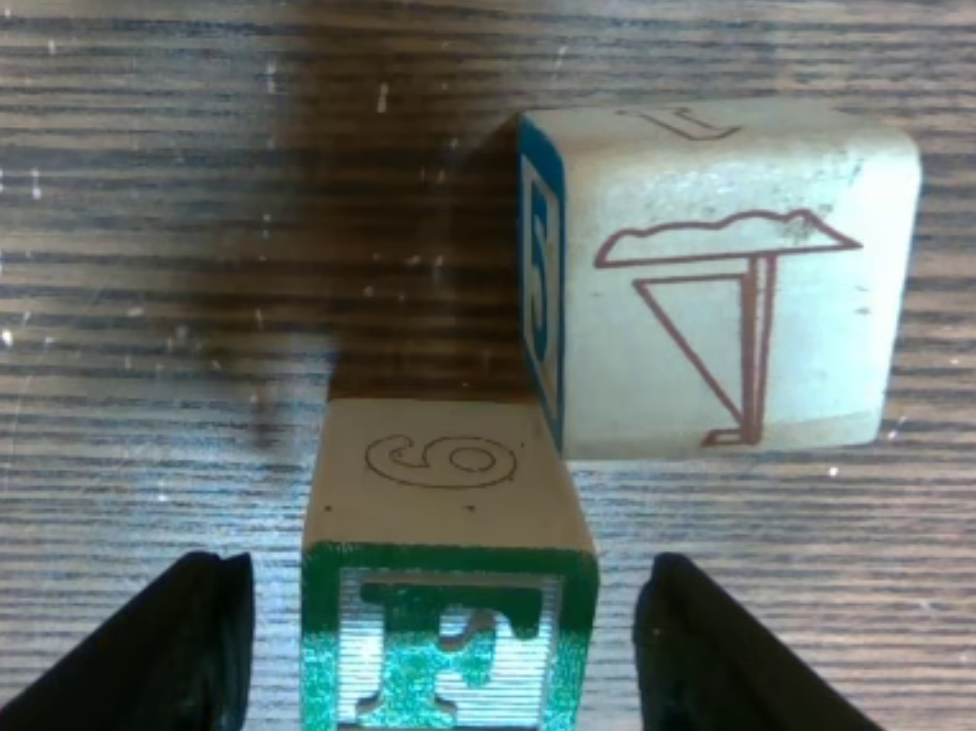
[INFO] required lateral move for the red drawing at (x=757, y=238): Right.
[INFO] camera range to the red drawing at (x=757, y=238): 71 mm.
[INFO] fingertip distance (the green-faced cube at (x=450, y=550)): 17 mm.
[INFO] up/down move to align with the red drawing at (x=757, y=238) (tool frame): Up by 46 mm.
